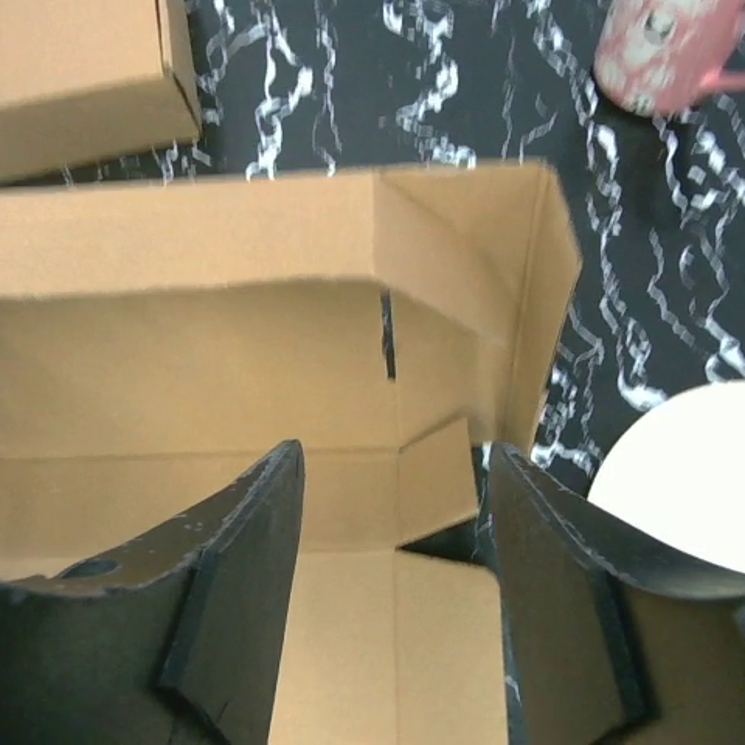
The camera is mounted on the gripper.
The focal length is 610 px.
- How far must I push the gripper forward so the fingertips line up with the cardboard seen at [114, 342]?
Options: 7.4 centimeters | 31.5 centimeters | 12.0 centimeters | 19.4 centimeters
- 12.0 centimeters
- Is the pink mug on the left or right of the gripper as seen in the photo?
Options: left | right
- right
- The box seen at [25, 86] sideways from the fingers: how far?
Options: 23.6 centimeters right | 23.6 centimeters left
- 23.6 centimeters left
- How much does the wrist need to advance for the fingertips to be even with the box seen at [25, 86]?
Options: 51.1 centimeters | 30.7 centimeters
- 30.7 centimeters
- Determine whether the cardboard seen at [114, 342] is positioned to the right of the gripper in the frame.
Options: Yes | No
- No
